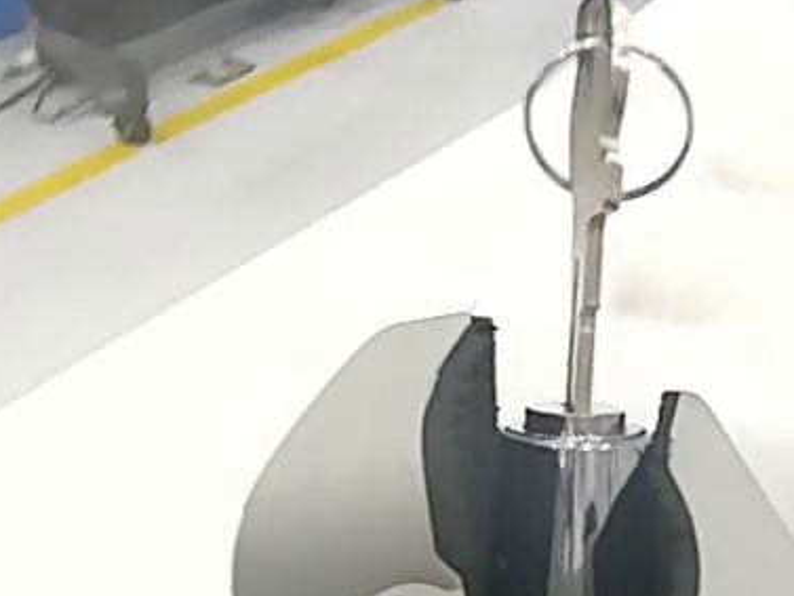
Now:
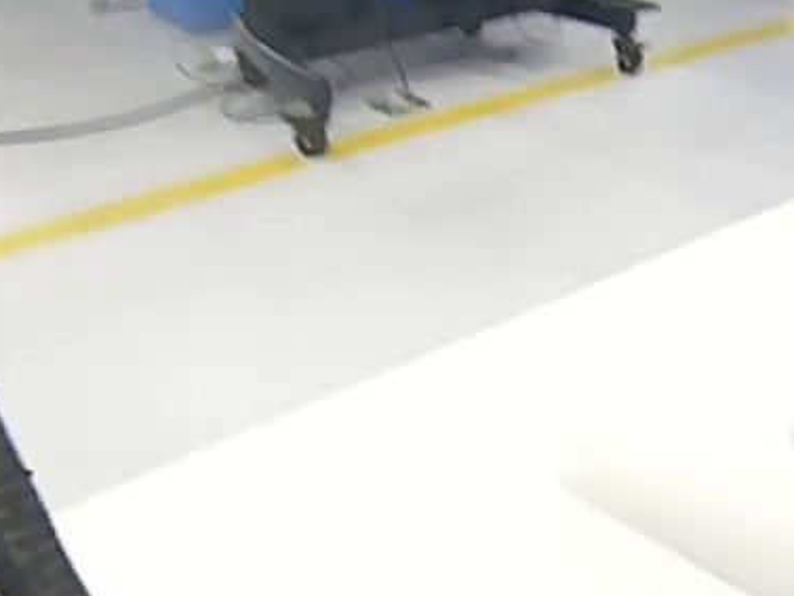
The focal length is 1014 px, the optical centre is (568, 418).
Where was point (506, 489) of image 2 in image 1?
[290, 431]
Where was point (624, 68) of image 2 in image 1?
out of view
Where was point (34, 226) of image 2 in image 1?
out of view
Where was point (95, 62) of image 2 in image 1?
out of view
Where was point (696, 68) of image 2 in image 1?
out of view
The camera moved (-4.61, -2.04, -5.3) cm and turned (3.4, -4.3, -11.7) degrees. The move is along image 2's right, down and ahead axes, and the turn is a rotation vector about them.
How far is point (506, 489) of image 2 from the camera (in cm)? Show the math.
Same point in image 1: (290, 431)
Lens distortion: small
With the camera's turn undone = (290, 431) rotated by (-3.4, 4.3, 11.7) degrees = (367, 442)
Parallax in x = 367 − 506 = -139 px
Pixels from centre = 367 − 568 = -201 px
Depth = (focal length × move right − pixels from centre × move ahead) / parallax = (1014 × (-4.61) − (-201) × (-5.3)) / (-139) = (-4674.54 − 1065.3) / (-139) = -5739.84 / (-139) = 41.3 cm
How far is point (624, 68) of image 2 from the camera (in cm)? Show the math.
Same point in image 1: out of view, so can't triangulate
Depth by eye ≈ 269.0 cm
